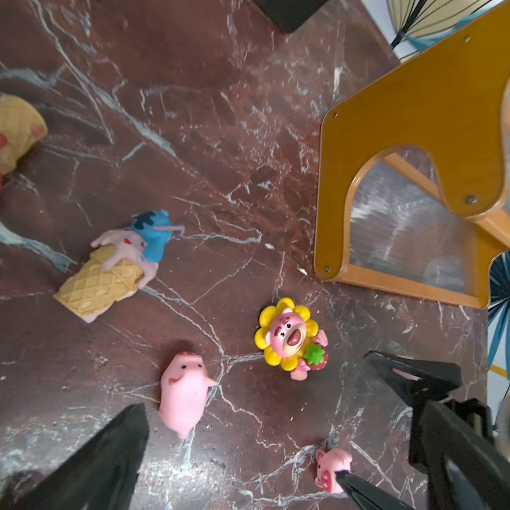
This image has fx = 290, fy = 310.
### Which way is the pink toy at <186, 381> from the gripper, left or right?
For the pink toy at <186, 381>, it's left.

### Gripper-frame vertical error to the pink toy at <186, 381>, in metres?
The up/down offset of the pink toy at <186, 381> from the tool axis, in the end effector's frame, is 0.071 m down.

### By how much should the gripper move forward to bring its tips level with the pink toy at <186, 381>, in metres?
Looks like 0.073 m.

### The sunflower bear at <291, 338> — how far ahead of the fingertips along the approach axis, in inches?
About 5.1 in.

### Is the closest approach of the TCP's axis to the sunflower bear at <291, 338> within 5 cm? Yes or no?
No.

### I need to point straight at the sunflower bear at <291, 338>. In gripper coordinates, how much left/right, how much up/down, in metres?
The gripper should go 0.007 m to the right and 0.086 m down.

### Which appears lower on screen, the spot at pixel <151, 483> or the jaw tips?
The spot at pixel <151, 483> is lower in the picture.

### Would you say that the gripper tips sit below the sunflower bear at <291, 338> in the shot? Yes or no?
Yes.

